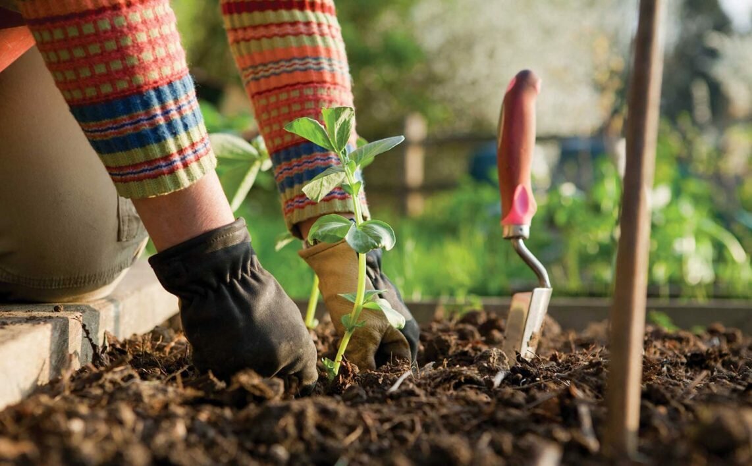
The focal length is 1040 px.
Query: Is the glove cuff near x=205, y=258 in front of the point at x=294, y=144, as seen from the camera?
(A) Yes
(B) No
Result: (A) Yes
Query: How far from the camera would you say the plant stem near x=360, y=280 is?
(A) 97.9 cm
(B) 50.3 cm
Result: (A) 97.9 cm
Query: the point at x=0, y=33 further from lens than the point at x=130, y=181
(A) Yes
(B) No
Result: (A) Yes
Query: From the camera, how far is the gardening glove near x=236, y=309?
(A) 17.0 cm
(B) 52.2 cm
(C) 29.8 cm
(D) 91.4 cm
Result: (D) 91.4 cm
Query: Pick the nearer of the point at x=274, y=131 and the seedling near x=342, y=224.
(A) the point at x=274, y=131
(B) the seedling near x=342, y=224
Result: (B) the seedling near x=342, y=224
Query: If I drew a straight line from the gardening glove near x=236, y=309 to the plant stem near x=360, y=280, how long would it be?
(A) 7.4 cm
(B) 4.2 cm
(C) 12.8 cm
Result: (C) 12.8 cm
